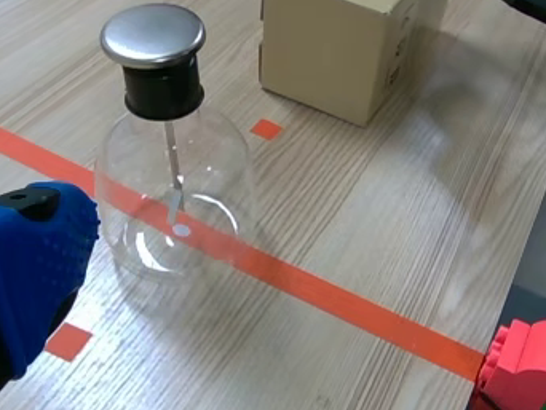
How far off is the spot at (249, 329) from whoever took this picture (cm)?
The spot at (249, 329) sits about 36.5 centimetres away.
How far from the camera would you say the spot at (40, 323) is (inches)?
The depth is 3.8 inches.
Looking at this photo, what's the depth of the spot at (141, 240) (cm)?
Roughly 35.9 centimetres.
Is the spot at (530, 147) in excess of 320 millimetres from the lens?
yes
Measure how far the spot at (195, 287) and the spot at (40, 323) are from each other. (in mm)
That's roughly 289 millimetres.
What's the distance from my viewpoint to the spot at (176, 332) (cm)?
That's 36.3 centimetres.
